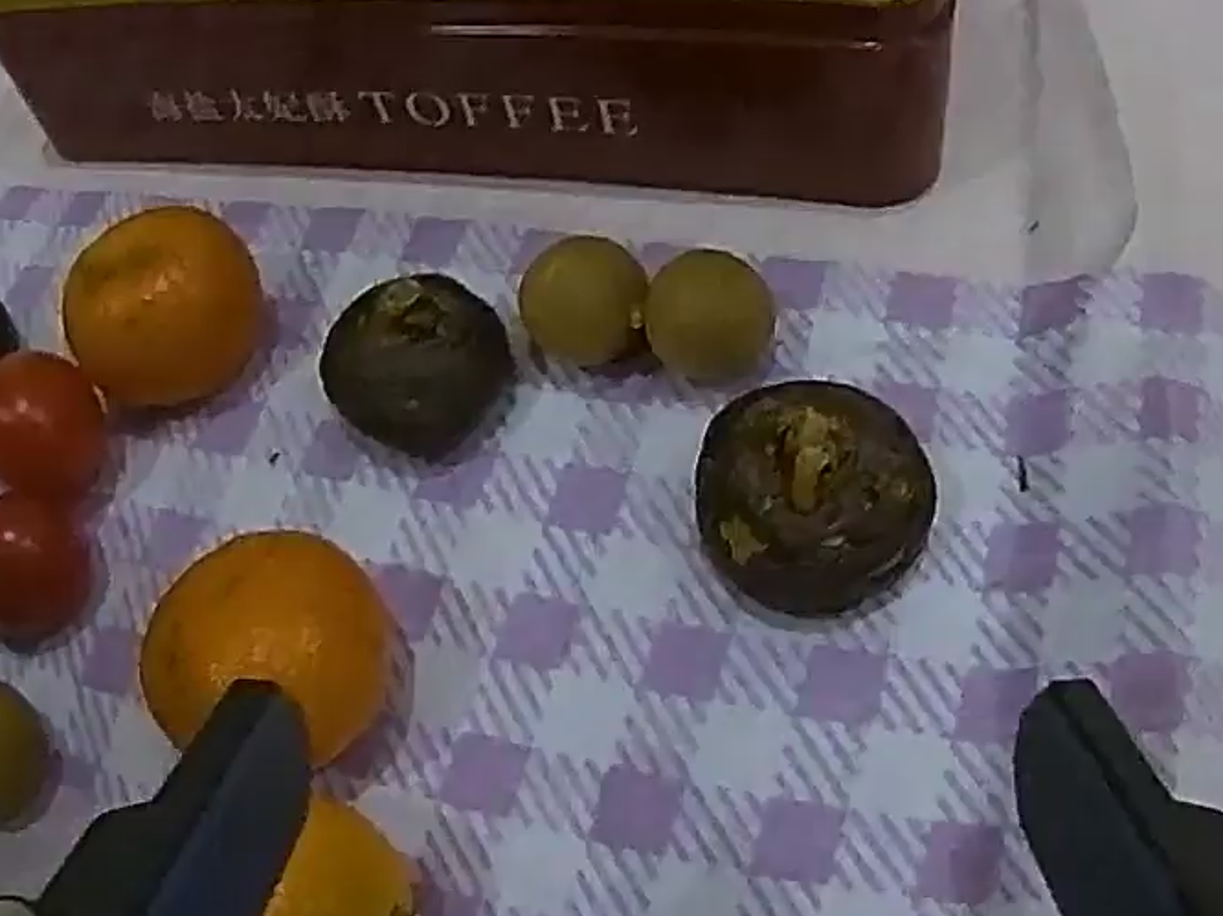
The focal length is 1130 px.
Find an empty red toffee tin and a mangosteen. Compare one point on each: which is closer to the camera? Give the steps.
Empty red toffee tin: pixel (482, 123), depth ≈ 23.1 cm
Mangosteen: pixel (816, 492), depth ≈ 16.9 cm
Depths: 16.9 < 23.1
Closer to the camera: mangosteen
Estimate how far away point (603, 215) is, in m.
0.235
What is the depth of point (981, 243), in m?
0.221
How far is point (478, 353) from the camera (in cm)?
20.1
